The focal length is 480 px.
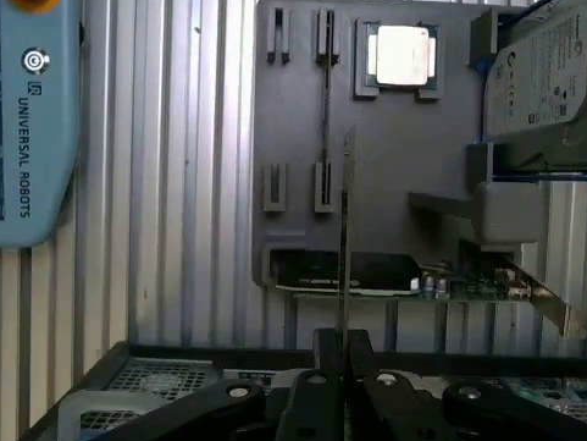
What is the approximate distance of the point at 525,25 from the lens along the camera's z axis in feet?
0.967

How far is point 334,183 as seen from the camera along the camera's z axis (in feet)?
1.132

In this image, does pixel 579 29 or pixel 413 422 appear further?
pixel 579 29

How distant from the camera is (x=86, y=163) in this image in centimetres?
35.9

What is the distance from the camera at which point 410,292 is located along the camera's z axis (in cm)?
29.5

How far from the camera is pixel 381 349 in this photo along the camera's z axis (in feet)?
1.246

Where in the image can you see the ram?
(344,230)

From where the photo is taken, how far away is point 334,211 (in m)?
0.360

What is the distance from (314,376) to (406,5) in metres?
0.319

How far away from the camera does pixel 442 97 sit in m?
0.357

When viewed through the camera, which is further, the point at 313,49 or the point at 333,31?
the point at 313,49

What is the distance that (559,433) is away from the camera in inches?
3.40

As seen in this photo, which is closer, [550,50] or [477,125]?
[550,50]

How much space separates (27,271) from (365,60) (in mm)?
296

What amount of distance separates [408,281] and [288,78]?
17.1cm

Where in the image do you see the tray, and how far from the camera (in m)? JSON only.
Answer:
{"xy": [293, 145], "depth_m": 0.356}

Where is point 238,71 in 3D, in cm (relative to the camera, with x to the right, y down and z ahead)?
(-4.1, -11.3, 35.9)

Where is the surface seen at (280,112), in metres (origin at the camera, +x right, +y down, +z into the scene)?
(-0.010, -0.080, 0.354)

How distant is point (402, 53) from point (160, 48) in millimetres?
179
